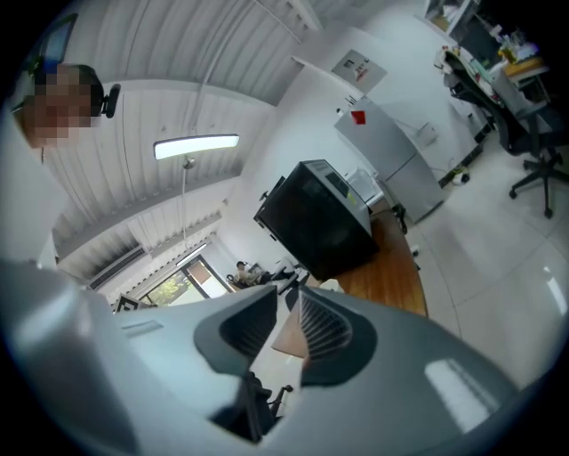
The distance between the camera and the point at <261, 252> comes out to 3.76 m.
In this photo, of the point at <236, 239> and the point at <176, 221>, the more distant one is the point at <236, 239>.
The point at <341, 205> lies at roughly 0.46 m from the camera.
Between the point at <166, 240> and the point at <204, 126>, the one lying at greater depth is the point at <166, 240>.
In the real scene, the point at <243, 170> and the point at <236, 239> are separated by 2.24 m, point to point.
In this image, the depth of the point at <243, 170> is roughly 2.93 m.
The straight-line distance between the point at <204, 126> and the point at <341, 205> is 2.19 m.
